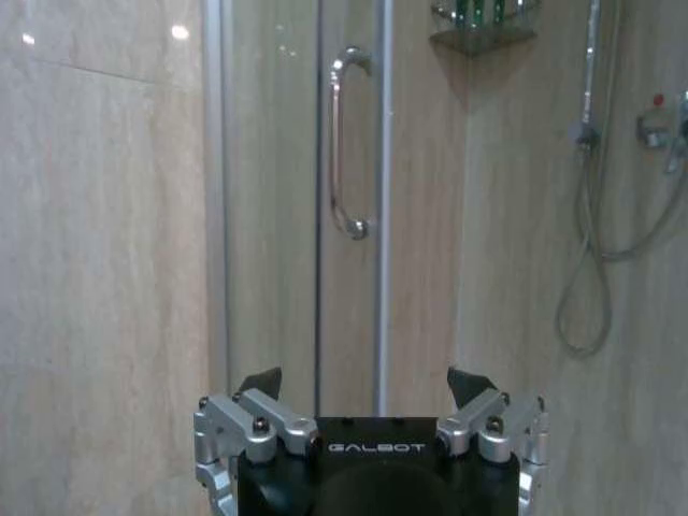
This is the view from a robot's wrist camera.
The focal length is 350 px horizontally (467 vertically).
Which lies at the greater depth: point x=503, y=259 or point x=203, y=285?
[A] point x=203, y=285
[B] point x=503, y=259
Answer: B
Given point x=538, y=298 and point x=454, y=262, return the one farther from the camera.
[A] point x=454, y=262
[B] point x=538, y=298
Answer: A
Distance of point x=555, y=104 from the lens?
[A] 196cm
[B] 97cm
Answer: B
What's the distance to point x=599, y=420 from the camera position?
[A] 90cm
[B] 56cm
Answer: A
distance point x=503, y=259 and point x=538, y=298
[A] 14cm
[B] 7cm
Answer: A
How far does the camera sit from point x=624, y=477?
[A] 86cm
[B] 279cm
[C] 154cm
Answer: A
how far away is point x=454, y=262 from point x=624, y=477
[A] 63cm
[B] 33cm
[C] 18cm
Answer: A
